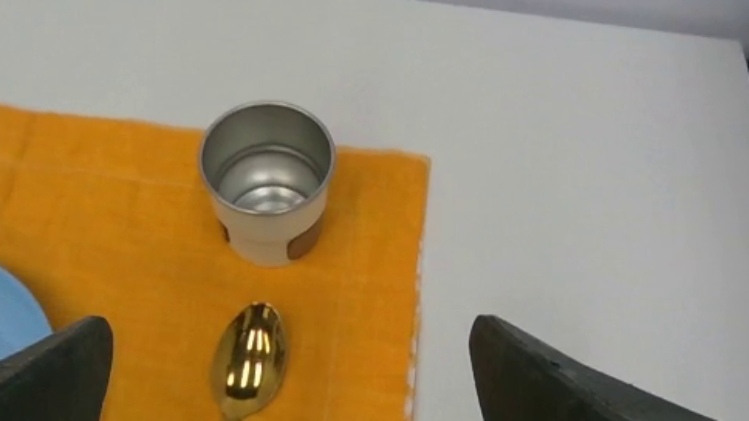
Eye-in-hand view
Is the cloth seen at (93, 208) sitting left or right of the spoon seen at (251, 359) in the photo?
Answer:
Left
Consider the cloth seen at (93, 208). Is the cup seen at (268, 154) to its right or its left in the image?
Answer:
Right
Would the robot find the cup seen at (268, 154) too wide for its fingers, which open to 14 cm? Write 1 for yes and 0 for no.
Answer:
0
